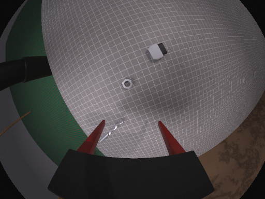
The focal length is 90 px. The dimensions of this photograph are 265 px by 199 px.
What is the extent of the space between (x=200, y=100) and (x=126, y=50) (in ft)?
0.616

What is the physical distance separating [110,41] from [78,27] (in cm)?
8.4

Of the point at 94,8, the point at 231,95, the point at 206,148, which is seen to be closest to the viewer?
the point at 94,8

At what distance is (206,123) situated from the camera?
0.189 meters

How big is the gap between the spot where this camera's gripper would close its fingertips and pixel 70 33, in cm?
21.7

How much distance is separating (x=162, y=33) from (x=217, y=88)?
0.602ft

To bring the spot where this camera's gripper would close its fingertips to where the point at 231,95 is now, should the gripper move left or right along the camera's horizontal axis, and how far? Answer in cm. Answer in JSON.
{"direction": "right", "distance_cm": 30.6}

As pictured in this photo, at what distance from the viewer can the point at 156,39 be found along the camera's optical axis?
0.131m

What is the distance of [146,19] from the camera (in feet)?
0.383

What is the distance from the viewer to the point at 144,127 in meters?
0.192

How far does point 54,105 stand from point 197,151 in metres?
1.861

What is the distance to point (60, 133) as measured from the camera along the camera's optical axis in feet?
4.624

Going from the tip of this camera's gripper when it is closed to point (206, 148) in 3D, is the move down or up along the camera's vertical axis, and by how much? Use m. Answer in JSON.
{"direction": "down", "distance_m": 0.154}

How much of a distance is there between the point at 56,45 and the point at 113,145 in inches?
11.34

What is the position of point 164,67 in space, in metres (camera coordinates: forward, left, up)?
(0.148, -0.056, 0.056)

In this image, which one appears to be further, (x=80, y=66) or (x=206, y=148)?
(x=206, y=148)

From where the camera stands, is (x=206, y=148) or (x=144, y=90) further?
(x=206, y=148)

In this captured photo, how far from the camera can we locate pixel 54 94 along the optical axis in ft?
3.638

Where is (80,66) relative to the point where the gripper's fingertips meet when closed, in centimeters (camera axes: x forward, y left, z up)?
(1.1, 10.0, 10.0)

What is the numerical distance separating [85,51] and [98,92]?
0.084 metres

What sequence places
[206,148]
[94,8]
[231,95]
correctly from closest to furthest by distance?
1. [94,8]
2. [231,95]
3. [206,148]

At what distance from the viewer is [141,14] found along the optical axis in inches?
4.46

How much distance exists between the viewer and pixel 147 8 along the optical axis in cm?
10.7

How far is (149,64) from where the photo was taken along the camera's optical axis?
147 mm

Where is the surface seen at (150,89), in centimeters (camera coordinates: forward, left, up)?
(16.2, -3.2, 1.8)

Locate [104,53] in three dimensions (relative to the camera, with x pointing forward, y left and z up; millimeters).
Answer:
(141, 50, 81)
